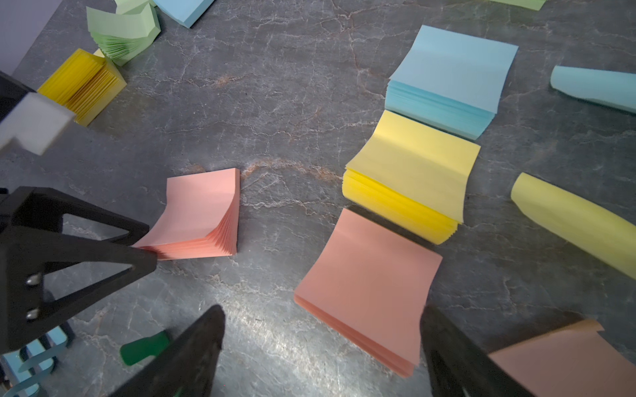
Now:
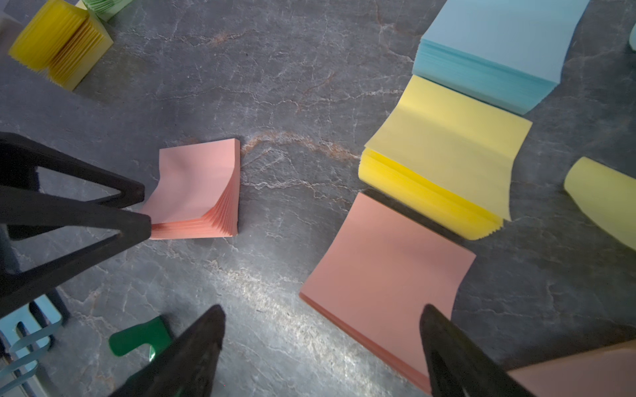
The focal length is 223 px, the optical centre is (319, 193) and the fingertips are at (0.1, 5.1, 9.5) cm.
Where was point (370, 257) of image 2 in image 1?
[355, 264]
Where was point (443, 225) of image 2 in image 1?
[415, 233]
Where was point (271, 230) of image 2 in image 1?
[268, 245]
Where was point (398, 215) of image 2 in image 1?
[378, 227]
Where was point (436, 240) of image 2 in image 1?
[411, 246]
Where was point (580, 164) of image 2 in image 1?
[522, 179]
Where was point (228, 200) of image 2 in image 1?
[229, 221]
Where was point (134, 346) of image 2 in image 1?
[138, 359]
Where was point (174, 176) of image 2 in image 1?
[180, 202]
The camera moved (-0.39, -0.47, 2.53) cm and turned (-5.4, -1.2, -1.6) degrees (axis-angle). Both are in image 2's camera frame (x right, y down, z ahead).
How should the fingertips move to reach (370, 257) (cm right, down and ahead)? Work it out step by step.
Same point in image 1: (355, 264)
Lens distortion: small, but non-square pixels can throw off triangulation
Depth by eye: about 14.2 cm
Right of the camera: about 3.3 cm
Down from the camera: about 3.9 cm
Offset = (right, down, depth) - fingertips = (3.3, 3.9, 14.2) - (0.1, 5.1, 9.5) = (3.2, -1.2, 4.7) cm
Between the fingers? no
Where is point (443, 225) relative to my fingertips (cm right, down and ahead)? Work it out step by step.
Same point in image 1: (415, 233)
Lens distortion: small
Corrected for the turn = (415, 233) rotated by (5.4, 1.2, 1.6) degrees = (418, 215)
Shift in x = 418 - 443 = -25 px
Pixels from centre = 418 - 319 = 99 px
Depth = (focal length * move right - pixels from centre * move ahead) / shift = (223 * (-0.39) - 99 * 2.53) / (-25) = (-86.97 - 250.47) / (-25) = -337.44 / (-25) = 13.5 cm
Right of the camera = (x - centre x) * depth / focal length = (443 - 319) * 13.5 / 223 = 7.5 cm
Down from the camera = (y - centre y) * depth / focal length = (225 - 193) * 13.5 / 223 = 1.9 cm
Offset = (right, down, depth) - fingertips = (7.5, 1.9, 13.5) - (0.1, 5.1, 9.5) = (7.4, -3.2, 4.0) cm
Between the fingers? no
